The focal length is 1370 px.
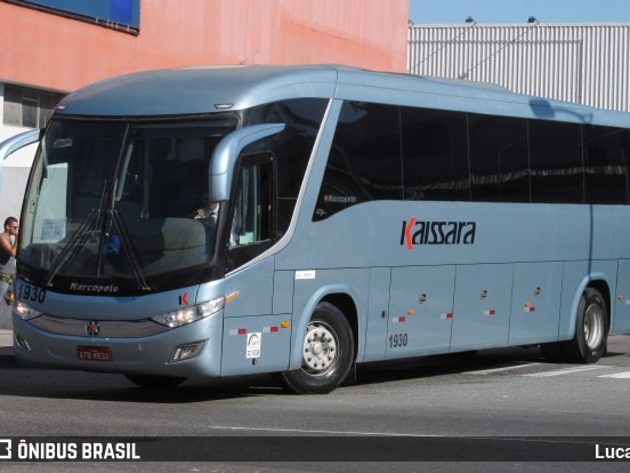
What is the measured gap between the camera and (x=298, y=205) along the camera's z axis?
1457 centimetres

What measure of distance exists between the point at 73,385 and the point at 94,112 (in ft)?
11.9

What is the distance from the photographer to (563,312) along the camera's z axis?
1988 cm

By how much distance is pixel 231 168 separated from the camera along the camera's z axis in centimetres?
1346

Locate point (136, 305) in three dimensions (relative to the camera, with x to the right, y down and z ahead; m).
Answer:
(-1.75, 0.68, 13.52)

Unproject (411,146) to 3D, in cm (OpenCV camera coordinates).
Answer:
(116, -107, 1647)

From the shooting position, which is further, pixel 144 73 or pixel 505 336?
pixel 505 336

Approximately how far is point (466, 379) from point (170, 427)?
22.7 ft

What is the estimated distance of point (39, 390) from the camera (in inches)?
609

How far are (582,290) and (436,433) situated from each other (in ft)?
30.2

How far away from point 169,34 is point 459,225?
1336 centimetres

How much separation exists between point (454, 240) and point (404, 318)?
4.54ft

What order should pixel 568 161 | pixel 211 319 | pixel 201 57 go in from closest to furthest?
pixel 211 319 < pixel 568 161 < pixel 201 57

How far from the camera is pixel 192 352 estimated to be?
13.5 m

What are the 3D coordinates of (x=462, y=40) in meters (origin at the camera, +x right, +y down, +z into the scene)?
(5.79, -7.67, 53.78)

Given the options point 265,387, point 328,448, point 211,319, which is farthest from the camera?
point 265,387

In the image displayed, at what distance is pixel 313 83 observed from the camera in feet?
49.4

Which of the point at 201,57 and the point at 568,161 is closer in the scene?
the point at 568,161

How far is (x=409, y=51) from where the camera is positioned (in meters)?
55.0

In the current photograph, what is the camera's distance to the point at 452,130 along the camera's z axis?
17.3 m

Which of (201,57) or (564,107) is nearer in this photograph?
(564,107)

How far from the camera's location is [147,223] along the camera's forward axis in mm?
13662

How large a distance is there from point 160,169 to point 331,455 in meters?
4.54
